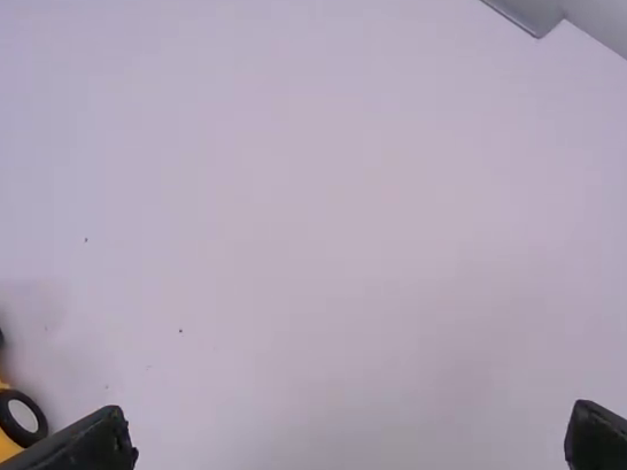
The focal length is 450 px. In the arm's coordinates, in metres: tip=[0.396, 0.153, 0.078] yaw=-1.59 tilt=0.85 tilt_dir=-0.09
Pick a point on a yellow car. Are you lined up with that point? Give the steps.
Yellow car: at (12, 422)
Spot straight below the gripper: (332, 442)
Error right in the image ≈ -0.127 m
Error up in the image ≈ 0.008 m
Image right, in the arm's axes = (cos(yaw), sin(yaw)) = (cos(-1.59), sin(-1.59)) = (-0.019, -1.000)
Image up, in the arm's axes = (-sin(yaw), cos(yaw)) = (1.000, -0.019)
Move = error right × image right + error up × image up = -0.127 × (-0.019, -1.000) + 0.008 × (1.000, -0.019) = (0.010, 0.127) m
New position = tip + move = (0.396, 0.153) + (0.010, 0.127) = (0.406, 0.280) m
Distance to move = √(0.010² + 0.127²) = 0.127 m
Lined up (within 0.02 m)? 0.127 ≥ 0.02, so no
